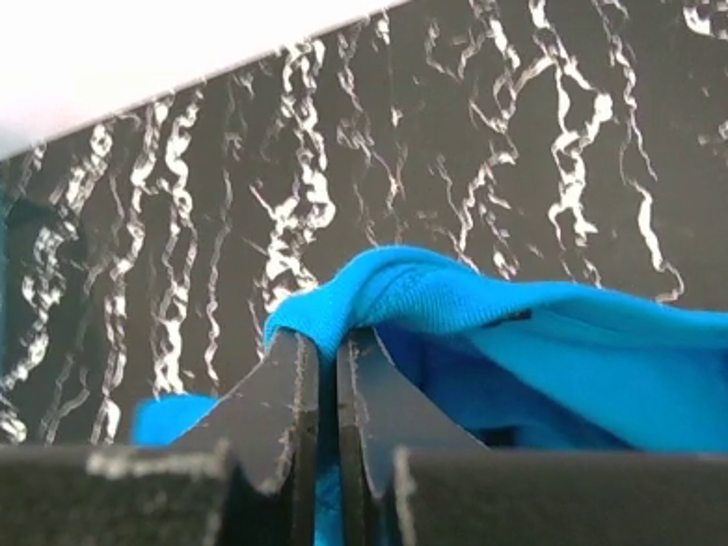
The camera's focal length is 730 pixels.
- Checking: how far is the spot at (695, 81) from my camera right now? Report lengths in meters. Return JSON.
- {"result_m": 0.479}
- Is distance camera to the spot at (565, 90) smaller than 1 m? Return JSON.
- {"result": true}
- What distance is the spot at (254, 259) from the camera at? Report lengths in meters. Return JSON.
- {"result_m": 0.572}
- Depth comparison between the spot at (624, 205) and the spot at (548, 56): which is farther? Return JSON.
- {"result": "spot at (548, 56)"}
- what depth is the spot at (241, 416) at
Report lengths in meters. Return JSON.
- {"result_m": 0.090}
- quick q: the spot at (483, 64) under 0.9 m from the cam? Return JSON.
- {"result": true}
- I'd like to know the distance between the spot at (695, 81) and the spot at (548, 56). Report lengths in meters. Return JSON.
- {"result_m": 0.107}
